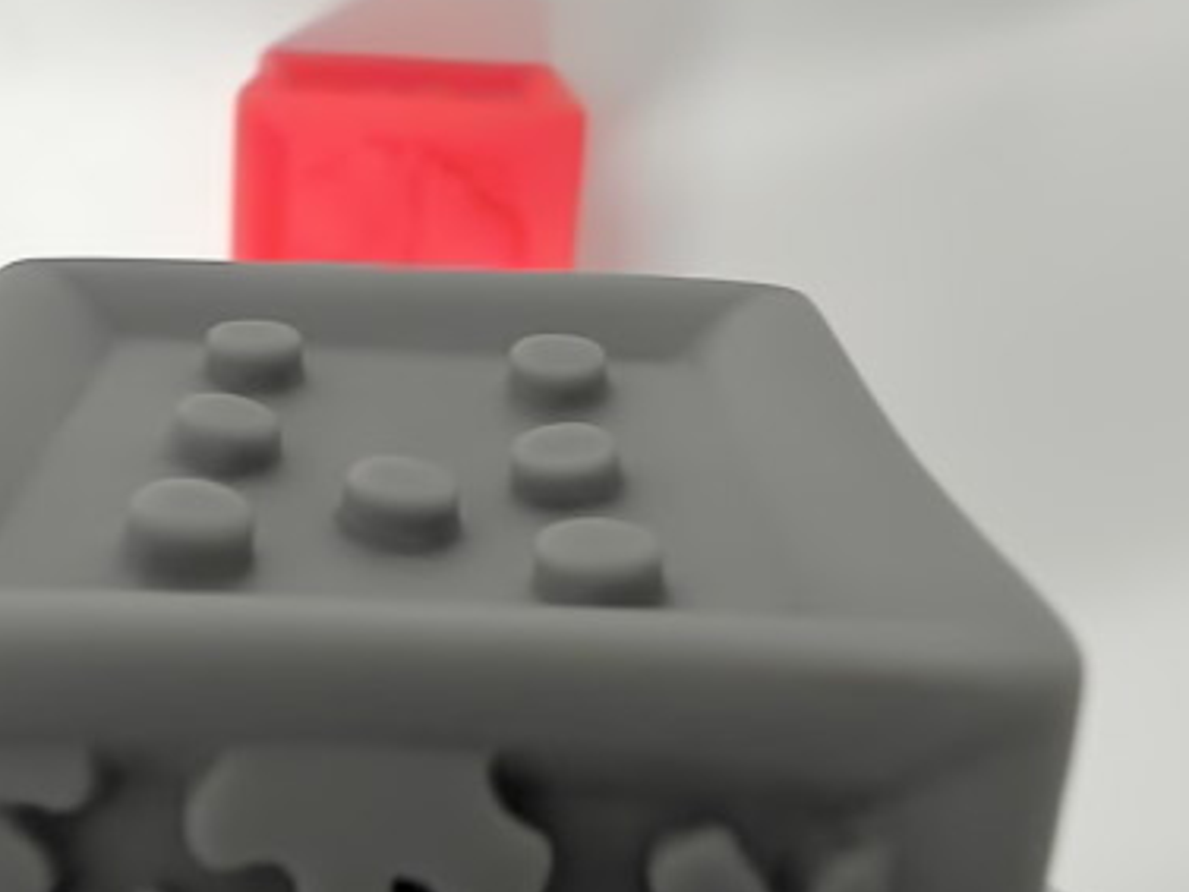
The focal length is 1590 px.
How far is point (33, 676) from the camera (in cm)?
6.9
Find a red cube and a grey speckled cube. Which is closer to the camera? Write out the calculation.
Red cube: pixel (376, 156), depth ≈ 24.5 cm
Grey speckled cube: pixel (279, 676), depth ≈ 6.9 cm
Compare the depths: 6.9 < 24.5
Closer: grey speckled cube
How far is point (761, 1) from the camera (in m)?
0.286
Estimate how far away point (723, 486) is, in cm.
8.4
